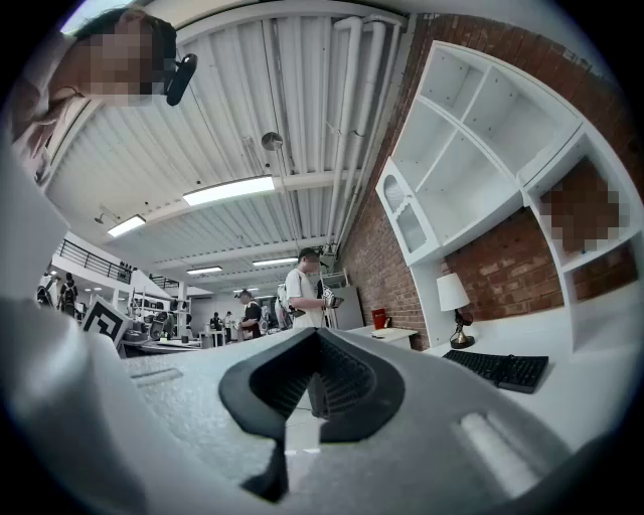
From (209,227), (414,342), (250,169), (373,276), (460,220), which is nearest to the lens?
(460,220)

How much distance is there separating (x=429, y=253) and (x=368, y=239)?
148.6cm

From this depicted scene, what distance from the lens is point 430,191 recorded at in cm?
68.9

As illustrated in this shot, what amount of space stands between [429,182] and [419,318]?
45.66 inches

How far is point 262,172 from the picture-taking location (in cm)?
183.2

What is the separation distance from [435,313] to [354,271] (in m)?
2.262

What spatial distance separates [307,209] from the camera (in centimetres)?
277.1

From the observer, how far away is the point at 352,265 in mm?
3072

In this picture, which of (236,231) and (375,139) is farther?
(236,231)

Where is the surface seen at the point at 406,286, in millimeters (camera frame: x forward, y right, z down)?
(1376, 851, 308)

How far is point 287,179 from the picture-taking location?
1910mm

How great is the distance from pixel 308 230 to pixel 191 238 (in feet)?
8.816

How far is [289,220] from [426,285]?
8.658 feet

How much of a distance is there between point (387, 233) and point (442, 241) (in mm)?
1036

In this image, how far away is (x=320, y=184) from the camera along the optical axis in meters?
1.964

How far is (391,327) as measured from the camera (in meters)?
1.707

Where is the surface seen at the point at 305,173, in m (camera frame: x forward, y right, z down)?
(1.965, -0.203, -1.136)

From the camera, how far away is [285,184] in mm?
1880

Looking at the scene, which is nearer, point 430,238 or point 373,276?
point 430,238

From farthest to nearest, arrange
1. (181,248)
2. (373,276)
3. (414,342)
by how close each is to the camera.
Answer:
(181,248)
(373,276)
(414,342)

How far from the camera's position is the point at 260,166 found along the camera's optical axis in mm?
1740

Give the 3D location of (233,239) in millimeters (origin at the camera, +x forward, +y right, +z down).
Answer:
(3226, -1977, -351)

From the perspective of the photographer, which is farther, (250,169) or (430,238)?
(250,169)
